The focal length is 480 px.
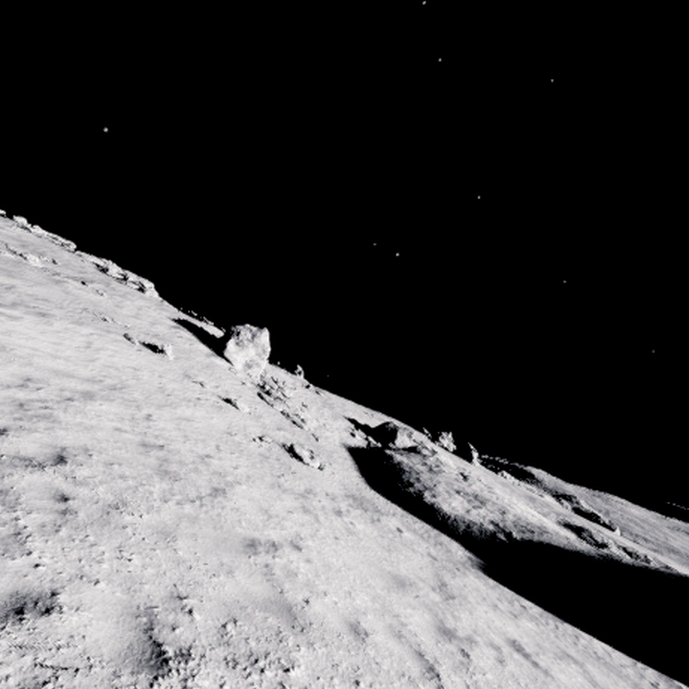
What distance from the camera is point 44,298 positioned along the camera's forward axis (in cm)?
1953

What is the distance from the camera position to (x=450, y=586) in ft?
38.9

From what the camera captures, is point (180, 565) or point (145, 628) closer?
point (145, 628)

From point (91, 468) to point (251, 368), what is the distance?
22.7 meters

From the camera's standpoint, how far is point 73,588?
3.92m

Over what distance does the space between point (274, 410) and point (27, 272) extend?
14318 millimetres

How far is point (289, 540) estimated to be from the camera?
8.38 meters

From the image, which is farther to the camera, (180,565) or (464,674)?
(464,674)

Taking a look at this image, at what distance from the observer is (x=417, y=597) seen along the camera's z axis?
9.27 meters

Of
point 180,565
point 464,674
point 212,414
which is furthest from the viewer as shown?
point 212,414

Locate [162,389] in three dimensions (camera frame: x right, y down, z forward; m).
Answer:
(-6.46, 1.65, 16.31)

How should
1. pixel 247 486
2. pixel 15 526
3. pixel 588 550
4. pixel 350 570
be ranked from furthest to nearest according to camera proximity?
pixel 588 550 > pixel 247 486 > pixel 350 570 > pixel 15 526

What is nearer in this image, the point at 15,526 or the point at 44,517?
the point at 15,526

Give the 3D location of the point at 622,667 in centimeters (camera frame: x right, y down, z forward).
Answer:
(783, 923, 1373)

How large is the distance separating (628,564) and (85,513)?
2245 cm

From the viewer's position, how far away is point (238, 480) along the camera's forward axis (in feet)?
35.6

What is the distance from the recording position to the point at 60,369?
483 inches

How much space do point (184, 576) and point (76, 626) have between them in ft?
5.63

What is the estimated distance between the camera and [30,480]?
218 inches

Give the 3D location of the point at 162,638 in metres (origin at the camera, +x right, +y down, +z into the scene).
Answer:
(-1.57, 2.54, 3.85)

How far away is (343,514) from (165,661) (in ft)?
33.6

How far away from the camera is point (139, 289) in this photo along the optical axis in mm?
36661

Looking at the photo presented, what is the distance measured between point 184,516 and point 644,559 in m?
38.2
